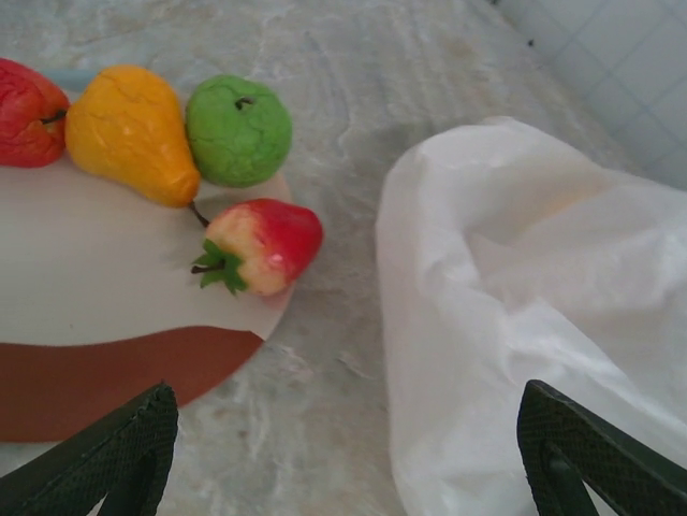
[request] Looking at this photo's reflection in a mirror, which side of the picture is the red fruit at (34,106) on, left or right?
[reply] right
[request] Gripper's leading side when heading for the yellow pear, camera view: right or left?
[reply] left
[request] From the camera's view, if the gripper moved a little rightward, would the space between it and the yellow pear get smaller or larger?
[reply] larger
